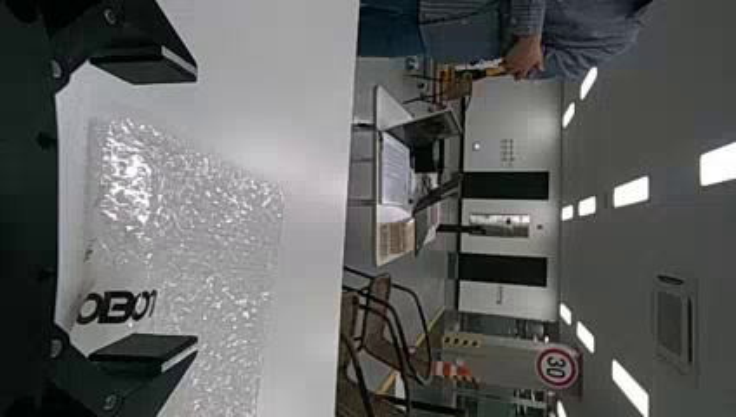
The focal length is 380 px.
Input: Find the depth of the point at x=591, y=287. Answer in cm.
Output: 630.7 centimetres
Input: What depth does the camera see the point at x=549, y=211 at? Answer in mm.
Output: 8896 millimetres
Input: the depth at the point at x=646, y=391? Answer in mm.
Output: 4000 millimetres
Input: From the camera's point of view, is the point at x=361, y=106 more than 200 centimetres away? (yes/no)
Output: Yes
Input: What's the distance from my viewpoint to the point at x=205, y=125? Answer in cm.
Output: 35.5 centimetres
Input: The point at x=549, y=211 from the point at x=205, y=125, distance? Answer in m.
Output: 9.569 metres
